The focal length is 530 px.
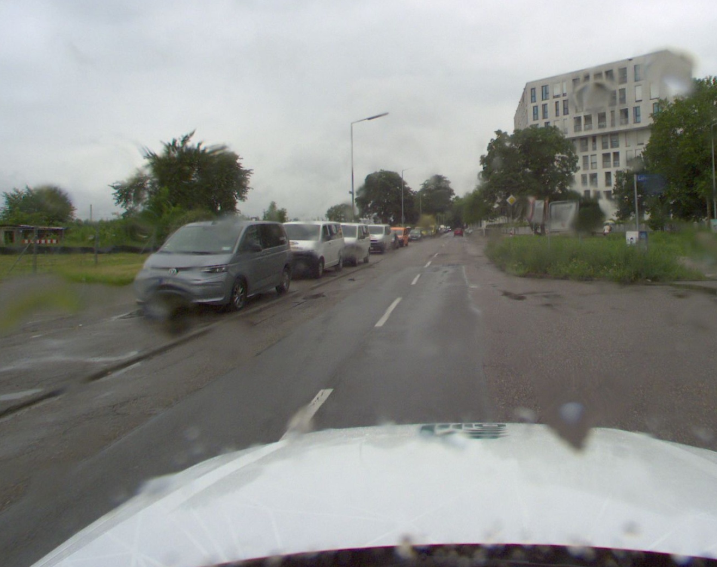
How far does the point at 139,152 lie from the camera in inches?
2328

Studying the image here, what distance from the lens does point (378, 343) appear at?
714 centimetres

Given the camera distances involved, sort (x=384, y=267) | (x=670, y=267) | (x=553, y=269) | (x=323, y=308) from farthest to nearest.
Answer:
(x=384, y=267)
(x=553, y=269)
(x=670, y=267)
(x=323, y=308)

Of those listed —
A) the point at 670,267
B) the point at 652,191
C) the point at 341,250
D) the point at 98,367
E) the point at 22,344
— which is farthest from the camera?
the point at 652,191

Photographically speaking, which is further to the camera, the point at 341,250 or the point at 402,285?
the point at 341,250

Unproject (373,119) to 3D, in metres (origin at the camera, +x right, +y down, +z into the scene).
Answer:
(1.07, -10.24, 32.83)

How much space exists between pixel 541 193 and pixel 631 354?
4876 centimetres

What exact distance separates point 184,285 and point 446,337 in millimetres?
5886

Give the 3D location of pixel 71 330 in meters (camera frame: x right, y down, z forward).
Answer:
(-4.72, 0.72, 10.18)

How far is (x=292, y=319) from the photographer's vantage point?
1024 cm

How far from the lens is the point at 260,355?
719cm

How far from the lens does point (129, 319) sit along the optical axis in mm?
11239

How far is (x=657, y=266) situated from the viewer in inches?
514

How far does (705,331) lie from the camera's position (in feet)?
21.7

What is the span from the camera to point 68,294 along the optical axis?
1496 cm

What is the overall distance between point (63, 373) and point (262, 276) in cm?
611

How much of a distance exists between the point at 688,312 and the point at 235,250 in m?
8.87

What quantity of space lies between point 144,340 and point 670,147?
5312 cm

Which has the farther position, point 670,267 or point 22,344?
point 670,267

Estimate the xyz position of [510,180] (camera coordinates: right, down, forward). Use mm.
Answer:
(15744, -10354, 51715)

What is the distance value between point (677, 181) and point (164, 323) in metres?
53.6

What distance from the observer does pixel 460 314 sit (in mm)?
9177

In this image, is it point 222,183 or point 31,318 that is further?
point 222,183
